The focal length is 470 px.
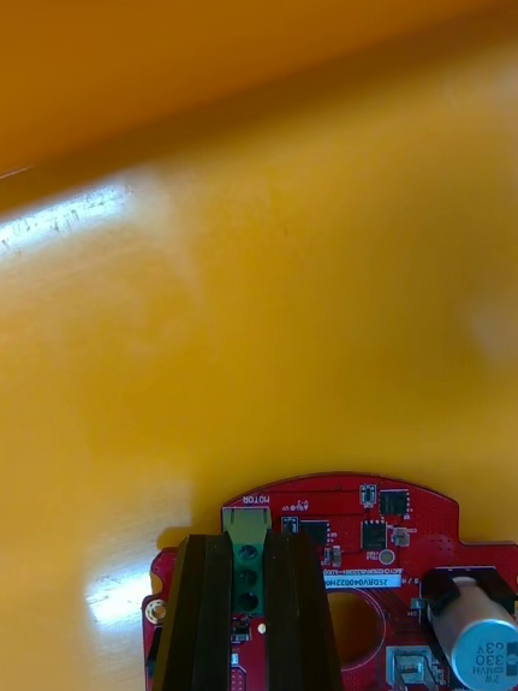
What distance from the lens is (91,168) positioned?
90 millimetres

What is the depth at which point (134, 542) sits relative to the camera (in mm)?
112

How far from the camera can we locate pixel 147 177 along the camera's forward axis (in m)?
0.090

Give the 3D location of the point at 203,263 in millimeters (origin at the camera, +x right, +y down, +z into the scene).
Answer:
(-11, -17, 95)

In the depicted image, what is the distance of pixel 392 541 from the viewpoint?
11.0cm

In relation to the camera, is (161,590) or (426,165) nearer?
(426,165)

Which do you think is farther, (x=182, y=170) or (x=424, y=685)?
(x=424, y=685)

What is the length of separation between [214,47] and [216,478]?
8.9cm

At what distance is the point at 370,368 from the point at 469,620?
5.4 cm

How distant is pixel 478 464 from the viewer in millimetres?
109

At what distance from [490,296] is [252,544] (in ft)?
0.244

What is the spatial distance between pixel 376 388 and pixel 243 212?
47 mm

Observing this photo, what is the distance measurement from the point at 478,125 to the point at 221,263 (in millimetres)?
57

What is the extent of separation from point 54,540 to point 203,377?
0.054 metres

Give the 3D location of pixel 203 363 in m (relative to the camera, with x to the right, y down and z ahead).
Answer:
(-0.012, 0.004, 0.101)

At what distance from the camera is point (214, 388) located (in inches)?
4.02

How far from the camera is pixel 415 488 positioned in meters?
0.108

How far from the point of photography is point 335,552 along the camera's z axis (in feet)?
0.363

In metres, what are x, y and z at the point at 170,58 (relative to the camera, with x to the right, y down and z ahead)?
(-0.017, -0.054, 0.086)

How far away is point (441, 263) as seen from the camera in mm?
96

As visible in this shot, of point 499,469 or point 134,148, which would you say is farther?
point 499,469
